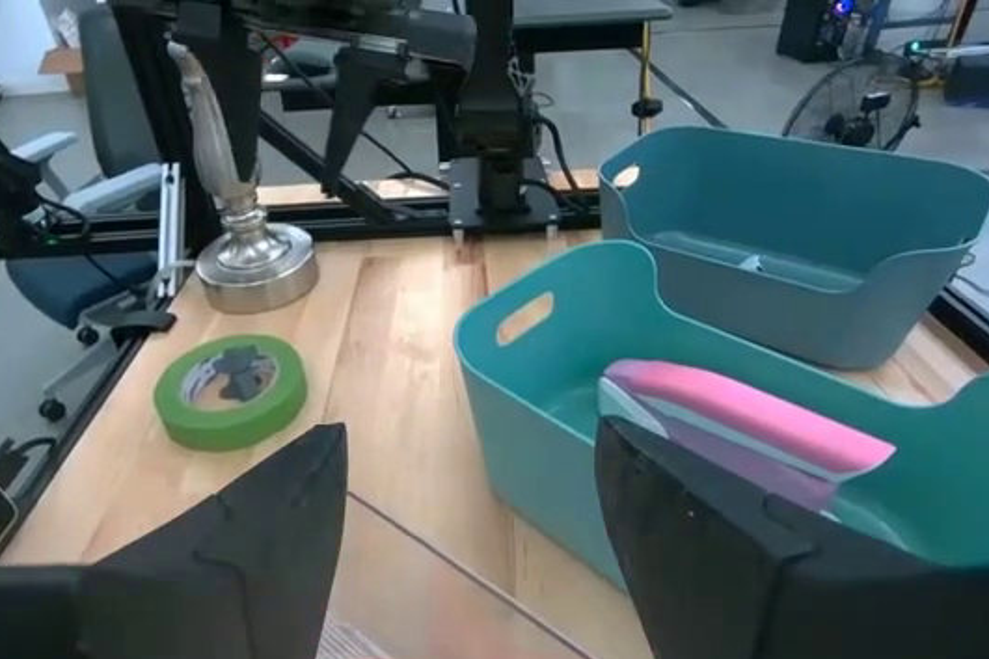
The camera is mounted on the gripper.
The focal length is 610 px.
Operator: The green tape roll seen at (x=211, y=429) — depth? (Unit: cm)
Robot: About 44.9cm
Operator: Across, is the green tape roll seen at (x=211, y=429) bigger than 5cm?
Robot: Yes
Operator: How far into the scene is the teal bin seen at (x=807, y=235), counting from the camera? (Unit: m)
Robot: About 0.578m
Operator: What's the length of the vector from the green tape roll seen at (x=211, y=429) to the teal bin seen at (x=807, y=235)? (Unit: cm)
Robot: About 57.0cm
